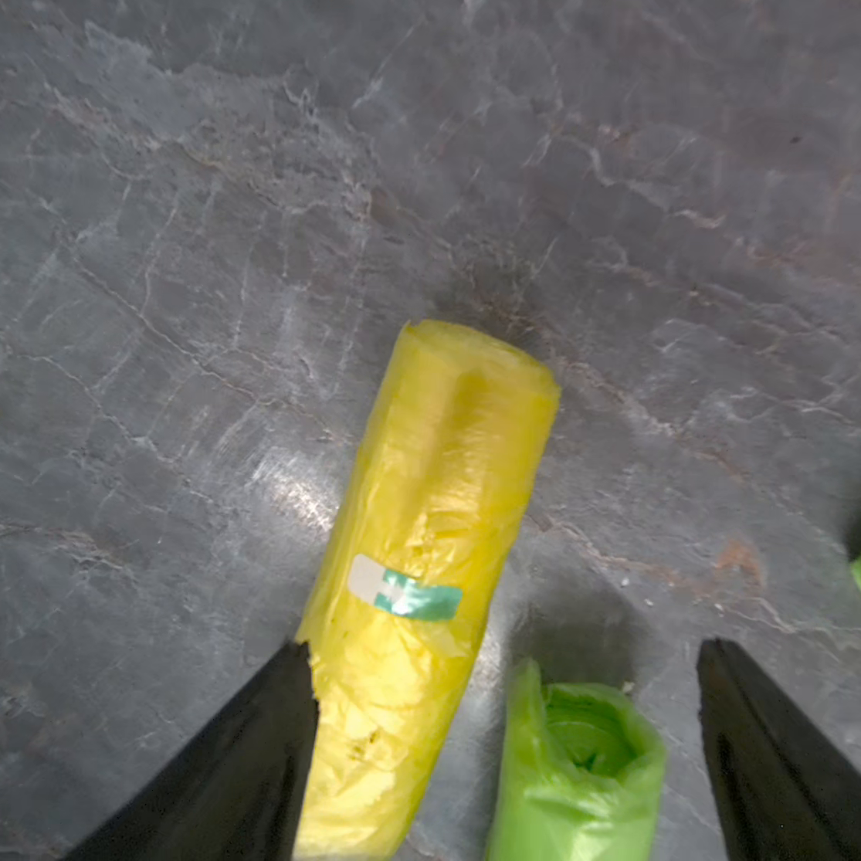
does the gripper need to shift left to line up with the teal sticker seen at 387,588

Yes.

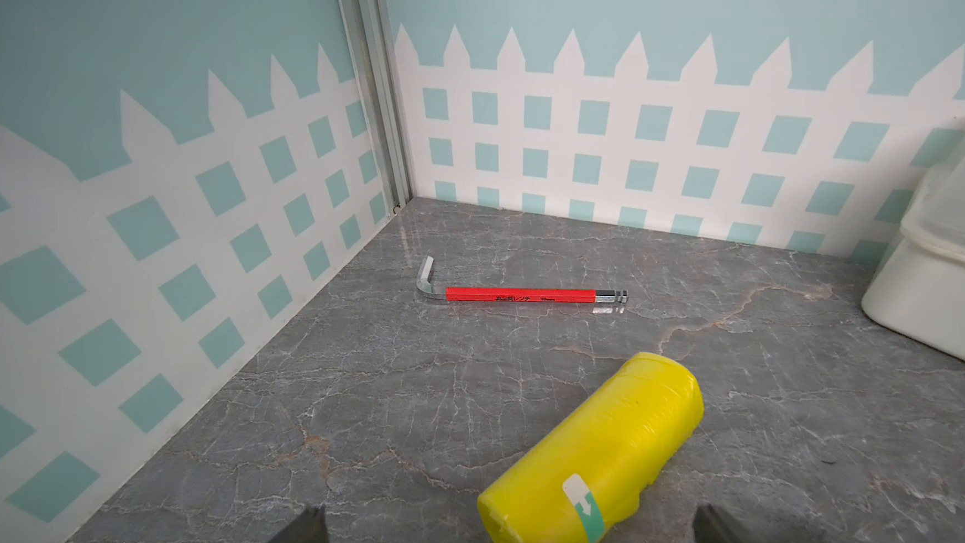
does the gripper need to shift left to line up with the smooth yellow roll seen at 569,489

No.

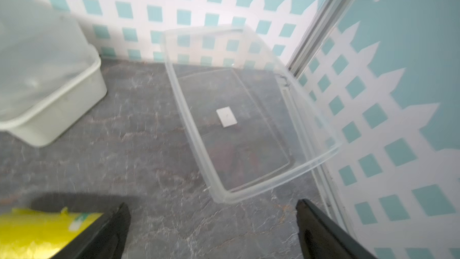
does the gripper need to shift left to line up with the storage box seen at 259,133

No.

